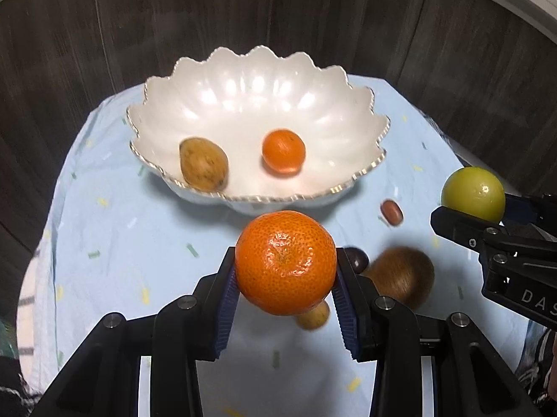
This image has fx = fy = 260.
To widen the gap between the yellow fruit near (x=472, y=189) and the brownish-yellow fruit near (x=205, y=169) by nudging only the brownish-yellow fruit near (x=205, y=169), which side of the brownish-yellow fruit near (x=205, y=169) do you touch, right or left, in the camera's view? -> right
Sweeping a ruler's edge top-to-bottom across the picture, which object does it meet first, the brownish-yellow fruit near (x=205, y=169) or the orange near (x=284, y=254)? -> the brownish-yellow fruit
In the camera image, the yellow fruit near (x=472, y=189) is absent from which side of the orange near (x=284, y=254): left or right? -> left
A graduated filter darkens the photo progressively toward its top edge. Which of the yellow fruit near (x=472, y=189) or the orange near (x=284, y=254) gets darkened more? -> the yellow fruit
